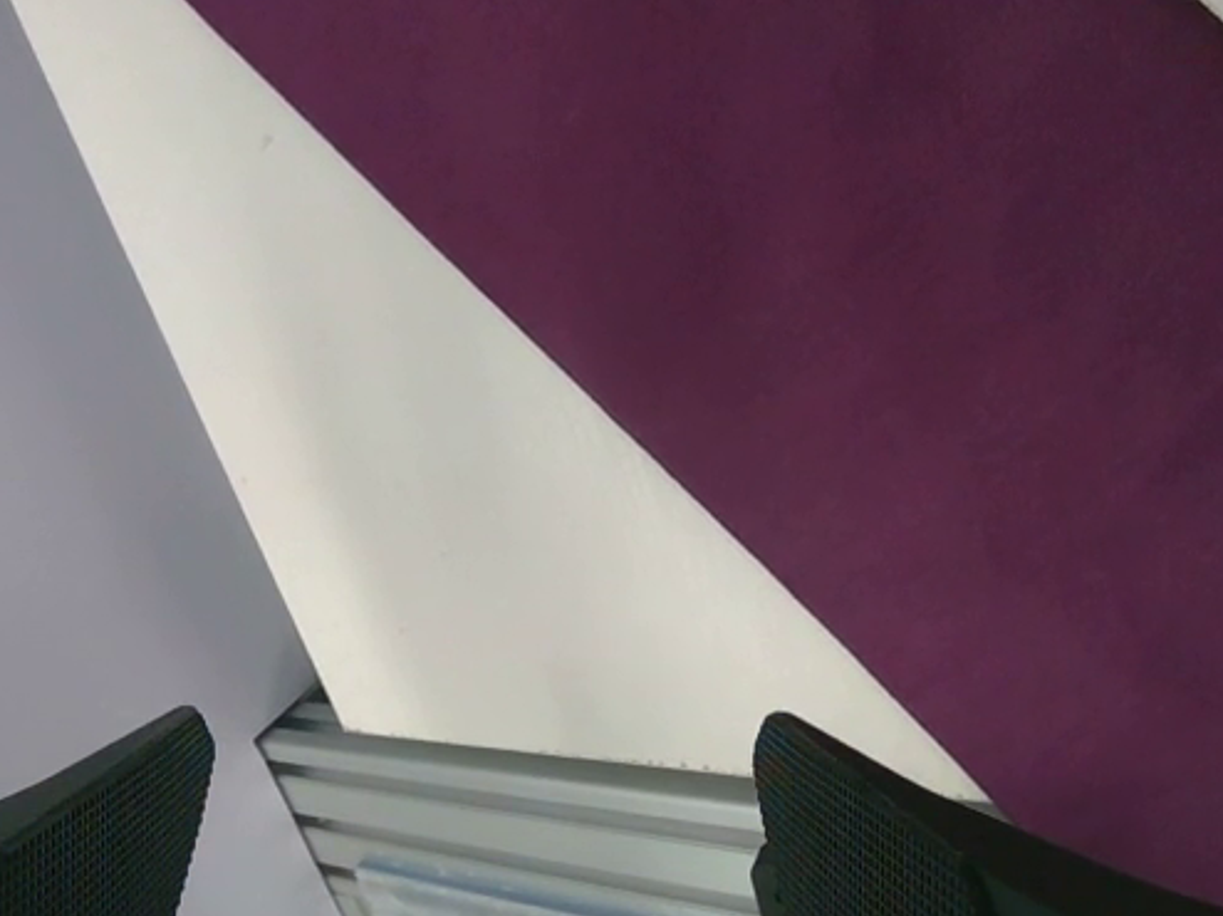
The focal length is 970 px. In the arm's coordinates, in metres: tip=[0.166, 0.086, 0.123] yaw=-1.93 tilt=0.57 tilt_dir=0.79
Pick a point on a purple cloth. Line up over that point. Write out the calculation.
Purple cloth: pixel (899, 256)
Where the gripper would land: (726, 433)
Gap right in the image ≈ 0.028 m
Gap up in the image ≈ 0.046 m
Image right, in the arm's axes = (cos(yaw), sin(yaw)) = (cos(-1.93), sin(-1.93)) = (-0.352, -0.936)
Image up, in the arm's axes = (-sin(yaw), cos(yaw)) = (0.936, -0.352)
Move = gap right * image right + gap up * image up = 0.028 * (-0.352, -0.936) + 0.046 * (0.936, -0.352) = (0.033, -0.042) m
New position = tip + move = (0.166, 0.086) + (0.033, -0.042) = (0.199, 0.044) m
Length of the move = sqrt(0.033^2 + (-0.042)^2) = 0.053 m
Lined up already (within 0.02 m)? 0.053 >= 0.02, so no
